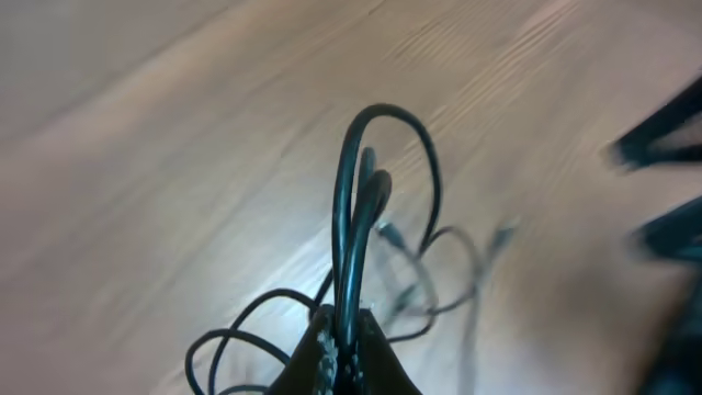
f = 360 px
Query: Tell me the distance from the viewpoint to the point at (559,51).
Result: 57.6 cm.
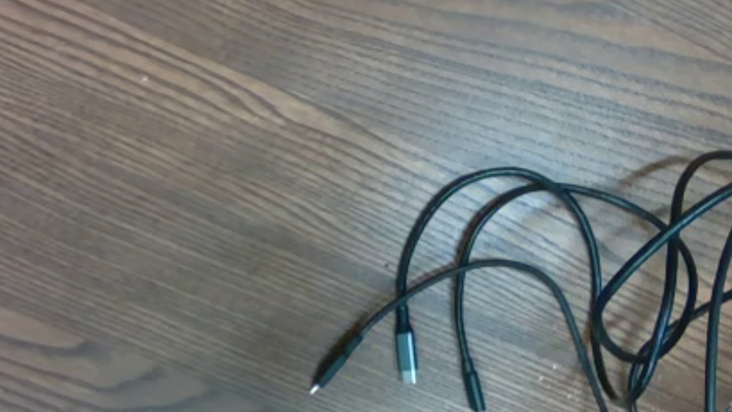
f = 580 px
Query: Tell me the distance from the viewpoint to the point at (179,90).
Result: 32.7 cm.
